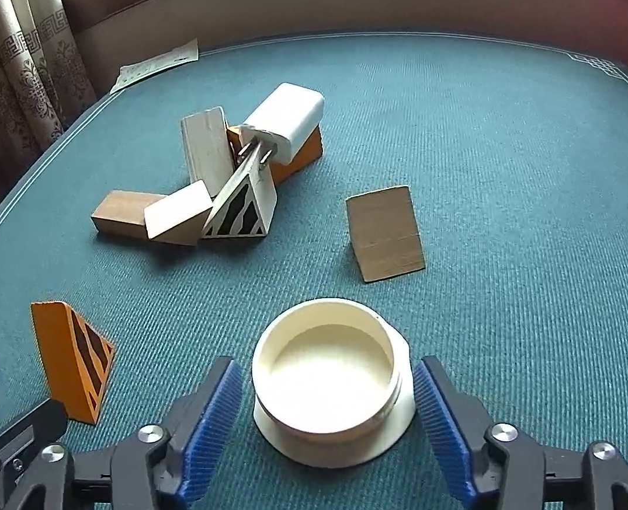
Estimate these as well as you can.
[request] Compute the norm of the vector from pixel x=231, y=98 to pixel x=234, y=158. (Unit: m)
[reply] about 0.140 m
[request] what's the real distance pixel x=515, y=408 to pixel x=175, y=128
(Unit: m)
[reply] about 0.330 m
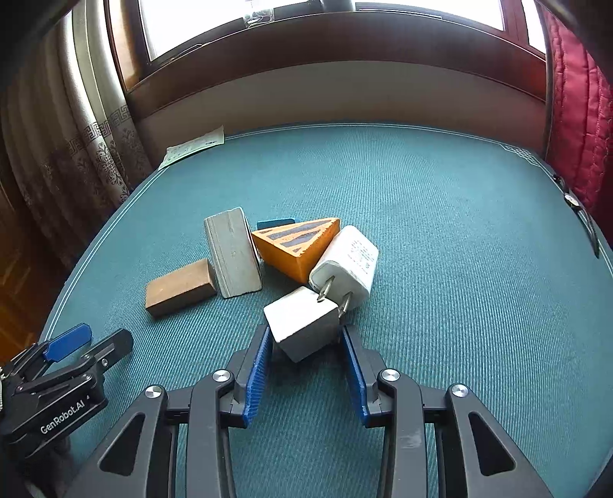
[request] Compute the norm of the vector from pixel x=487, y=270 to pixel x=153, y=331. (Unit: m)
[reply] about 0.256 m
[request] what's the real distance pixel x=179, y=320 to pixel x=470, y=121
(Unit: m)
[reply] about 0.559 m
